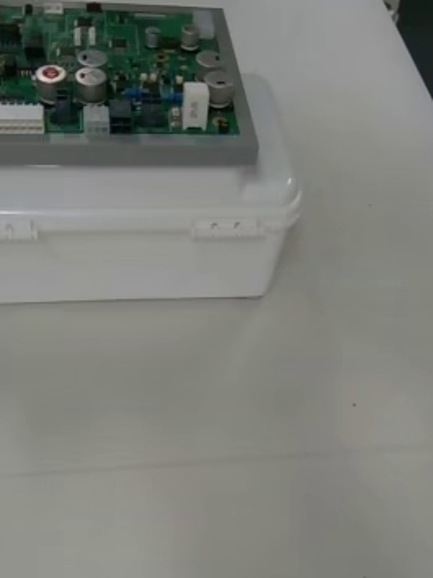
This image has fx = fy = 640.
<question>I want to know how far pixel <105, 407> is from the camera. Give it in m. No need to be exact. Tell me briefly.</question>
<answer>0.45 m from the camera.</answer>
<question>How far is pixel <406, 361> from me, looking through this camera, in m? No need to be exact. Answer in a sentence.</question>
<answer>I'd estimate 0.50 m.</answer>
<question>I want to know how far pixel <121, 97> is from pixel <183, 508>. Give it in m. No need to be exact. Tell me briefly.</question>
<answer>0.26 m or so.</answer>
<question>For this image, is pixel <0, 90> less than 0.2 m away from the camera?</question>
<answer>No</answer>
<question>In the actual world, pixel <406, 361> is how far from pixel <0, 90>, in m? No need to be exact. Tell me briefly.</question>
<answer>0.34 m</answer>
